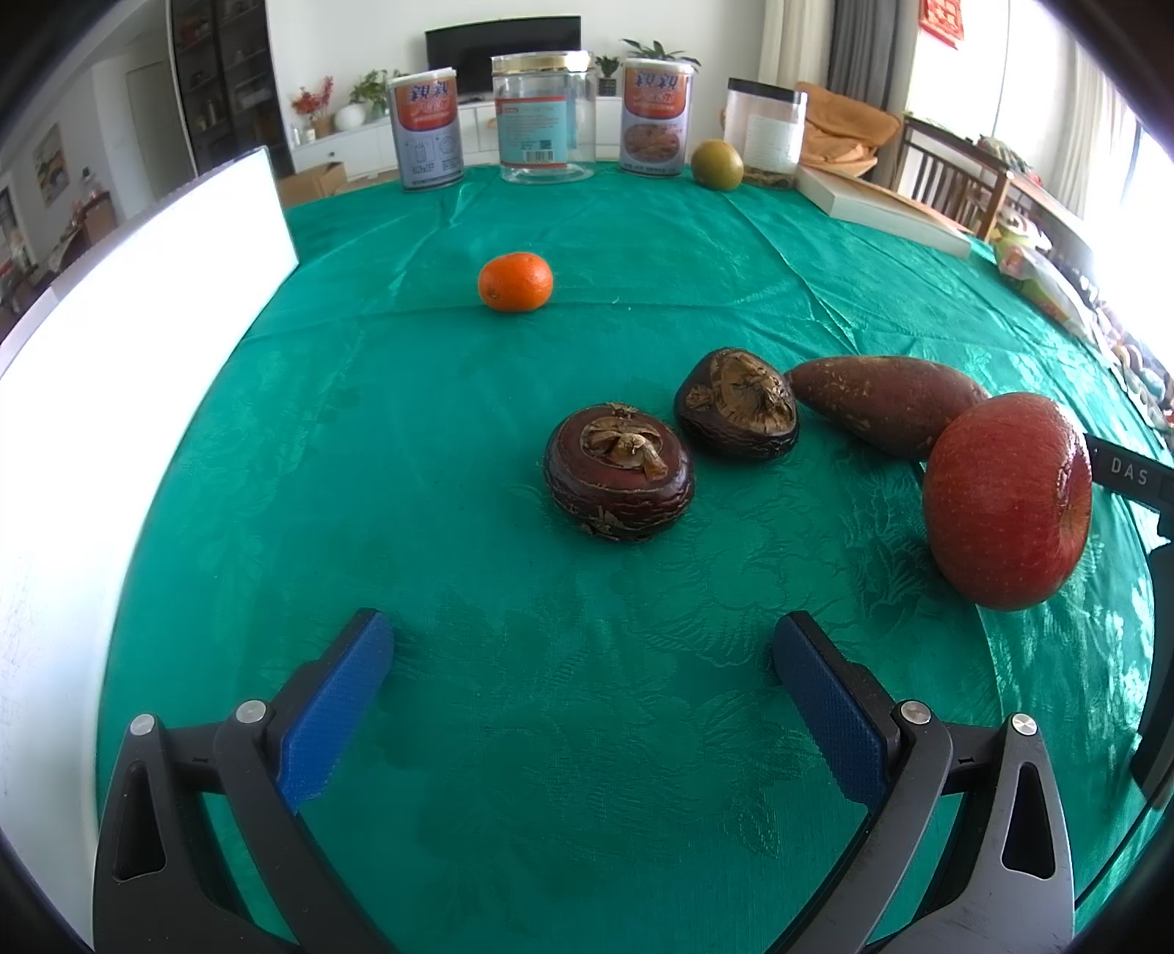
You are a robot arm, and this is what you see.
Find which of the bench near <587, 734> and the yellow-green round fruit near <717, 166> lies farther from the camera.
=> The yellow-green round fruit lies farther out.
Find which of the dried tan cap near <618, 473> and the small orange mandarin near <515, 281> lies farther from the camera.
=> The small orange mandarin lies farther out.
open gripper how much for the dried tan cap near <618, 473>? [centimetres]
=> 4.2 centimetres, roughly.
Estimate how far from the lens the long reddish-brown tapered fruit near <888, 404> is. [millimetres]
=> 130 millimetres, roughly.
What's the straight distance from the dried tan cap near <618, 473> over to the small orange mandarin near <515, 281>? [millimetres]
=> It comes to 114 millimetres.
